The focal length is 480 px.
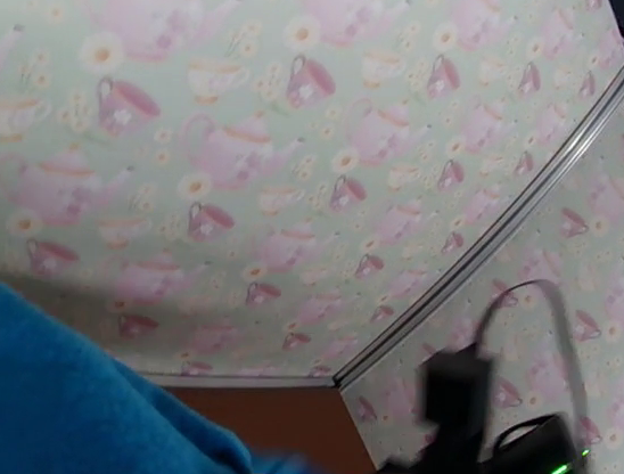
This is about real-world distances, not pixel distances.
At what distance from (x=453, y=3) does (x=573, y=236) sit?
0.518m

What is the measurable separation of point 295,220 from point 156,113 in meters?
0.252

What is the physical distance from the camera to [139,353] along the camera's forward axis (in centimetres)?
67.4

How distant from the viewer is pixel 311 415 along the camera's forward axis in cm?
88.4

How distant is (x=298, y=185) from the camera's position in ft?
1.899

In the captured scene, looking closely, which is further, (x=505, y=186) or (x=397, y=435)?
(x=397, y=435)

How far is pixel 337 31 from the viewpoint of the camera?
44.9 cm

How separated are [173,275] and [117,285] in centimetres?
7.3

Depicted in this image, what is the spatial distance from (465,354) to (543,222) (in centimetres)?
67.5

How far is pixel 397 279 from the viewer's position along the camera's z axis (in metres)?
0.864

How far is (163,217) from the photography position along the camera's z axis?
515 mm

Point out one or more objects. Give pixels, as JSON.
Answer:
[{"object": "blue garment", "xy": [37, 443]}]

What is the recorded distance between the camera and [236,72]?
1.418 ft

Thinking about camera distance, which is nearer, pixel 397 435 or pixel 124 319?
pixel 124 319

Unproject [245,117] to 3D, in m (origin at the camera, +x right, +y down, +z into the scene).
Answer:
(-0.066, -0.121, 0.476)

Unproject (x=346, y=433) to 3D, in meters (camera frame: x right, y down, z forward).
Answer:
(0.079, 0.392, 0.911)

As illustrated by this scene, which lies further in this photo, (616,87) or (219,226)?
(616,87)

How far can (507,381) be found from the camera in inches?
32.37
